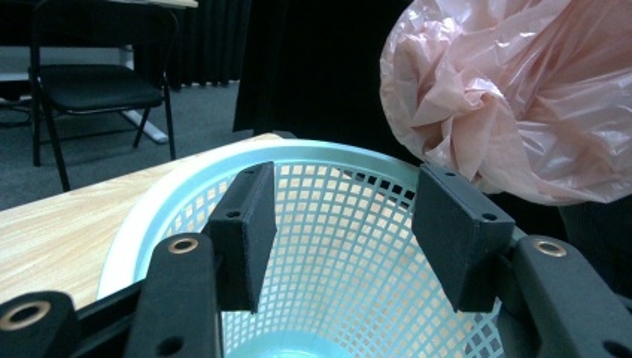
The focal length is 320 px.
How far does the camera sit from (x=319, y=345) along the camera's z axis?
0.287 meters

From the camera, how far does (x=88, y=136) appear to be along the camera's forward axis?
1565 millimetres

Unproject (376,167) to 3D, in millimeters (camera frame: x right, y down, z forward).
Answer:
(46, -9, 249)

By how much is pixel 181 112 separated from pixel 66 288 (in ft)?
6.469

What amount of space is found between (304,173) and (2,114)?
2.157m

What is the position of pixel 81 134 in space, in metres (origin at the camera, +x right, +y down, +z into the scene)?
(-1.189, -0.225, 1.625)

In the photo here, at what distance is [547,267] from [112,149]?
6.296 feet

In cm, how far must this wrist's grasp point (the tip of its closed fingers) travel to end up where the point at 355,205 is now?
15.0

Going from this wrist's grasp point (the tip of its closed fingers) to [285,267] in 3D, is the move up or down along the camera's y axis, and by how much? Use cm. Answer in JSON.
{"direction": "down", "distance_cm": 6.7}

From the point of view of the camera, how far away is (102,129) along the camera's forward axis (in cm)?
171.8

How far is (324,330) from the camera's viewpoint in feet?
0.943

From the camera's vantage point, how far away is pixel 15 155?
1430mm

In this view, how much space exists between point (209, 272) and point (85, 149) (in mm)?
1894

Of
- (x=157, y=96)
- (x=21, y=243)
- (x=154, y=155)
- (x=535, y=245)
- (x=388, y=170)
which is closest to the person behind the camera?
(x=535, y=245)

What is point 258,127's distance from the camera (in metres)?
1.801

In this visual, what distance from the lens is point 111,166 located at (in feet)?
5.013

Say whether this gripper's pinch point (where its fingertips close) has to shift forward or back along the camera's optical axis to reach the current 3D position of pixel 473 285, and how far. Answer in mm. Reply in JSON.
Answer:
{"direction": "back", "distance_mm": 36}

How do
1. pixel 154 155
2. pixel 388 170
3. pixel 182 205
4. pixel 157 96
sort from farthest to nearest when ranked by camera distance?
pixel 154 155 → pixel 157 96 → pixel 388 170 → pixel 182 205

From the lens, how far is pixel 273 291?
0.899 feet

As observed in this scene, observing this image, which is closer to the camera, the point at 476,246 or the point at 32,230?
the point at 476,246

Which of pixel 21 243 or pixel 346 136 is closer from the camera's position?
pixel 21 243

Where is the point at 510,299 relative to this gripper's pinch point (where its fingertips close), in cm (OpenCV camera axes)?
(3.3, 1.9, -4.3)

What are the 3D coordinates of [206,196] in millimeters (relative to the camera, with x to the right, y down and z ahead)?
(-72, 11, 213)

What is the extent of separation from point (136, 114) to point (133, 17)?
0.911m

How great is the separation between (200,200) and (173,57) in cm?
243.0

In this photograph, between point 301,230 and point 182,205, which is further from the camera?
point 301,230

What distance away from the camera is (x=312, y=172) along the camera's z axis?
253 mm
